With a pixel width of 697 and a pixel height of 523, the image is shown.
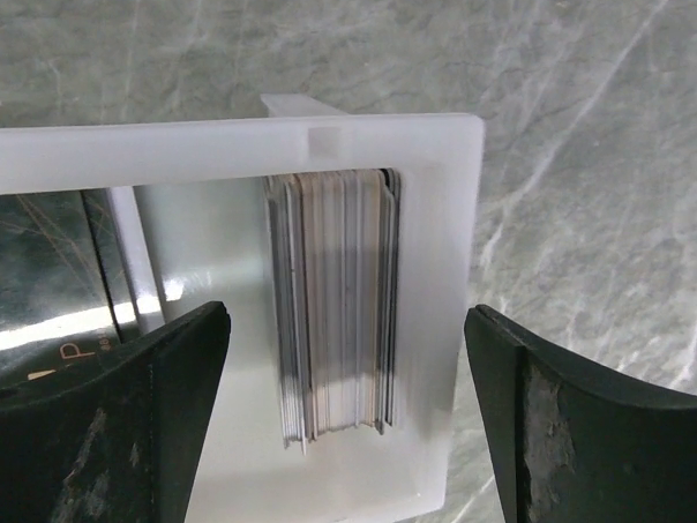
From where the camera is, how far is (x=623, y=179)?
207 mm

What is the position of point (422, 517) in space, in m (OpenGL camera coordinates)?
(0.044, -0.153, -0.269)

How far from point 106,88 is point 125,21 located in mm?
21

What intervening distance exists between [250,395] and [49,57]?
144 millimetres

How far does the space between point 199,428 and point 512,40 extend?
6.73 inches

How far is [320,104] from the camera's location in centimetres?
15.9

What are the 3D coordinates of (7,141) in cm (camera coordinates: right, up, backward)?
(-5.7, 2.0, -7.6)

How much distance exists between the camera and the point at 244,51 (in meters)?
0.149

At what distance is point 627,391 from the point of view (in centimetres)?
7.4

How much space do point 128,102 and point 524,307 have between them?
7.51 inches

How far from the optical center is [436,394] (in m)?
0.127

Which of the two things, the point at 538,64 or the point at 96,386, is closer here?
the point at 96,386

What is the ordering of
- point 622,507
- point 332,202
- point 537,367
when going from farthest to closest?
point 332,202 > point 537,367 > point 622,507

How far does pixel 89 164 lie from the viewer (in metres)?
0.080

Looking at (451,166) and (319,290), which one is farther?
(319,290)

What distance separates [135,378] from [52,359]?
0.362 feet

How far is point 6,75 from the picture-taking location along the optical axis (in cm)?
13.7

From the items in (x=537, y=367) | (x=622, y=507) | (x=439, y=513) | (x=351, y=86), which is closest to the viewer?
(x=622, y=507)

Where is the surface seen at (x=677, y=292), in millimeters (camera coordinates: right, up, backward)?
(186, -18, -247)

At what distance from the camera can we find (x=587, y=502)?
71 mm

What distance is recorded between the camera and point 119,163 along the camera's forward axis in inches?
3.20

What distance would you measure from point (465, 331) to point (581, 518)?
7.7 cm

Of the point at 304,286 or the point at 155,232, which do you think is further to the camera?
the point at 155,232
